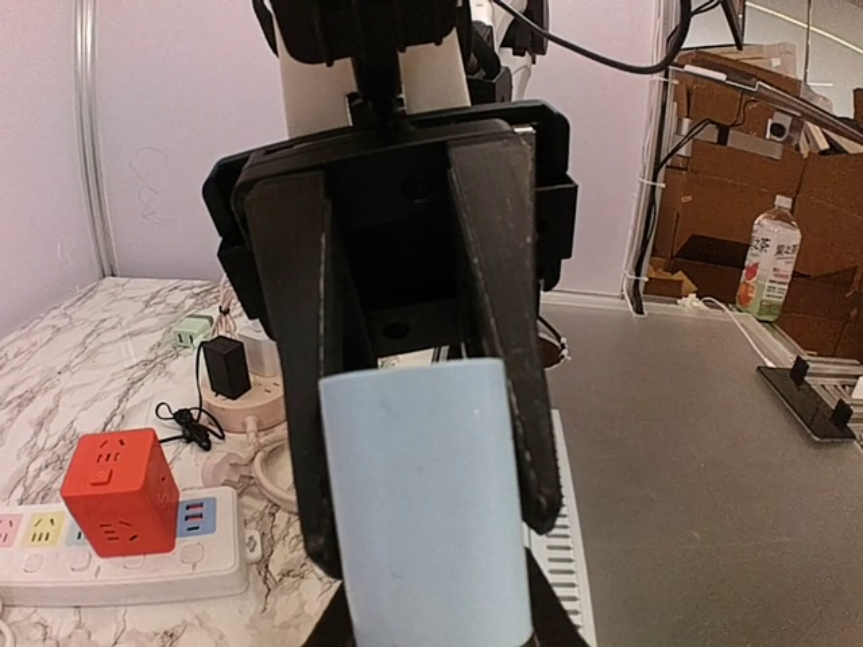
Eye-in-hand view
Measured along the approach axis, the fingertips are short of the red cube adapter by 8.3cm.
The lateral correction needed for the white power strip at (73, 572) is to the left.
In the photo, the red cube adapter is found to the left of the gripper.
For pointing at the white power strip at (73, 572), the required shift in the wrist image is down.
